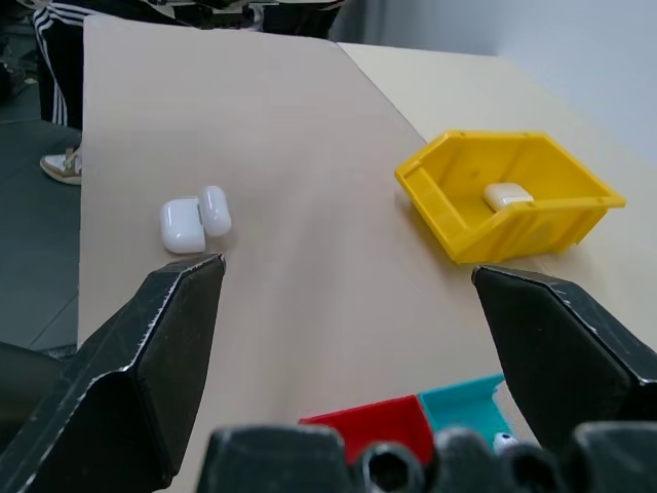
In the real scene, the point at <204, 285> and the point at <532, 299> are separated by 6.5cm, point to point.
The depth of the bin seen at <457, 228> is 33.9cm.
The point at <161, 330> and the bin seen at <457, 228> sit about 31.0cm from each other.
Of the point at <95, 242> and the point at <161, 330>, the one sitting further away is the point at <95, 242>.
The distance from the camera to the point at <343, 176> exceeds that to the point at <524, 231> by 7.4cm.
